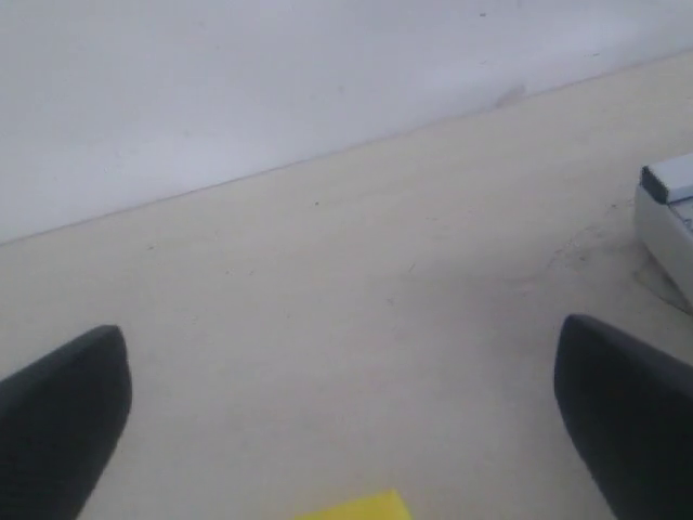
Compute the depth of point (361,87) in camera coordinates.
35.8 cm

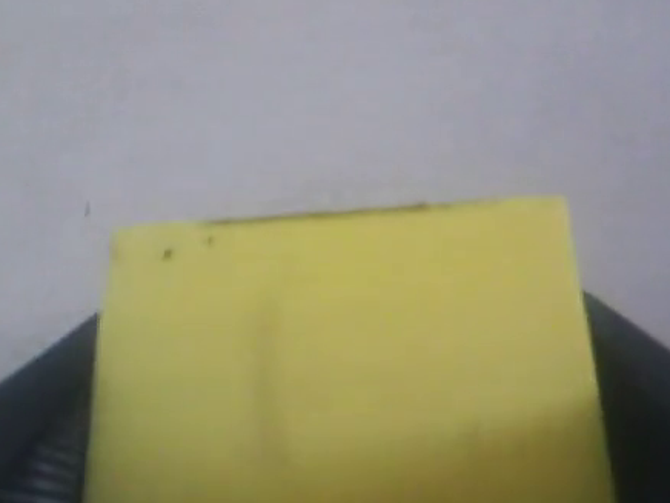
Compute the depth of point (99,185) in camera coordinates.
22.7 cm

